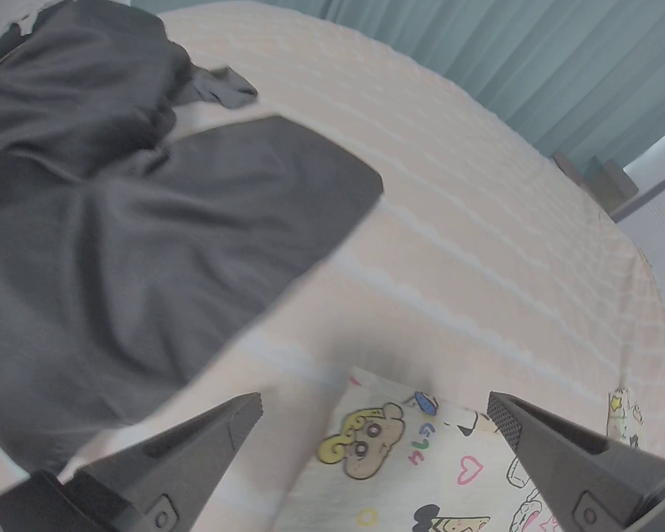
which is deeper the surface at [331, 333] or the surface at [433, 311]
surface at [433, 311]
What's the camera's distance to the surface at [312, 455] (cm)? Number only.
10.6
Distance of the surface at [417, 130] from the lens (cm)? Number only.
33.5
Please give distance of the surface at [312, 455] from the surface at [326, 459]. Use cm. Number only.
0.8
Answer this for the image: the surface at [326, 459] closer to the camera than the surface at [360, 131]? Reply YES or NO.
YES
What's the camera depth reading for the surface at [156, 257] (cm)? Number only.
10.5
